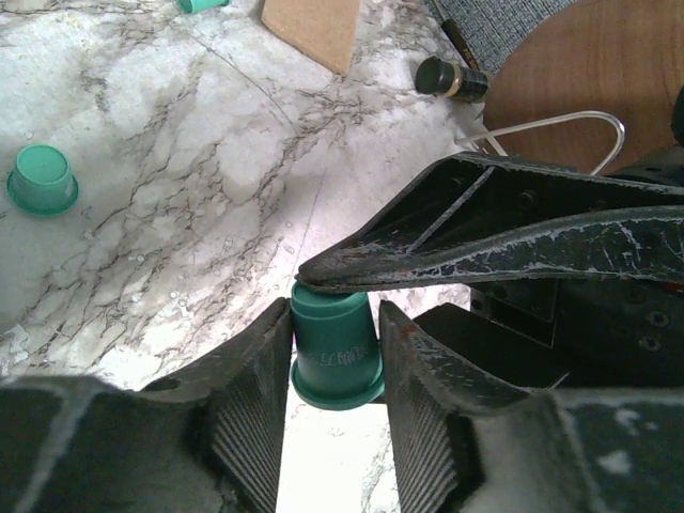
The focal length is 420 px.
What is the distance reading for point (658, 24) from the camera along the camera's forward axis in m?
0.368

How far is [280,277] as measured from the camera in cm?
33.1

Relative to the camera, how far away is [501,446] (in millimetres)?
48

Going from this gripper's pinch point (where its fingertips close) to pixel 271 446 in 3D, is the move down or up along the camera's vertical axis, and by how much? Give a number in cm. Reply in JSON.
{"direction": "down", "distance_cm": 2.7}

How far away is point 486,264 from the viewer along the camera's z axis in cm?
12.4

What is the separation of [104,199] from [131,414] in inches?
11.03

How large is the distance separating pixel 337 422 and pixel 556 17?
43.9 cm

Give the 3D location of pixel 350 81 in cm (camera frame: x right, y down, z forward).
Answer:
(0.9, -18.7, 44.2)

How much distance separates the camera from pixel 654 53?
0.377 metres

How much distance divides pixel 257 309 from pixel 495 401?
0.263 meters

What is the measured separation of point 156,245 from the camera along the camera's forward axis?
0.943 feet

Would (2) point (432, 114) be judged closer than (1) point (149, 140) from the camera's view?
No

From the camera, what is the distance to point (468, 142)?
516 mm

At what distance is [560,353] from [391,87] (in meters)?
0.391

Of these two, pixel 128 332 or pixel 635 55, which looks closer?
pixel 128 332

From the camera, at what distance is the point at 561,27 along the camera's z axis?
409mm

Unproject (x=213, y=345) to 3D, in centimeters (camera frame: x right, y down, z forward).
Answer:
(-8.9, 6.0, 28.8)

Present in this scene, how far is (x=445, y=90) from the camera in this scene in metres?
0.495

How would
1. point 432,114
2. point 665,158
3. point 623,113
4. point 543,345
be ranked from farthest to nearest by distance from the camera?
1. point 432,114
2. point 623,113
3. point 665,158
4. point 543,345

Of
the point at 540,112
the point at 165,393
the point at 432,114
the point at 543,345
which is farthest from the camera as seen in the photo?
the point at 432,114

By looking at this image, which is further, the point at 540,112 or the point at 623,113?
the point at 540,112

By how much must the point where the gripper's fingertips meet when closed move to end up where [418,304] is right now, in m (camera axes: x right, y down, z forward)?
(0.079, 0.026, 0.250)

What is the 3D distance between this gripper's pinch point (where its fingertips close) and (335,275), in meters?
0.023

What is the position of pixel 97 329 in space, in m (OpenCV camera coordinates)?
(-0.149, 0.044, 0.254)

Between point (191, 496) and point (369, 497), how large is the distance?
11.87 inches

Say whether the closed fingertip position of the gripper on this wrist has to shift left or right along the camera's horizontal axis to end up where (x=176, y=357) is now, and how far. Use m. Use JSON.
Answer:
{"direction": "left", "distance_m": 0.102}

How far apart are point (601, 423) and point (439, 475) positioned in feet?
0.131
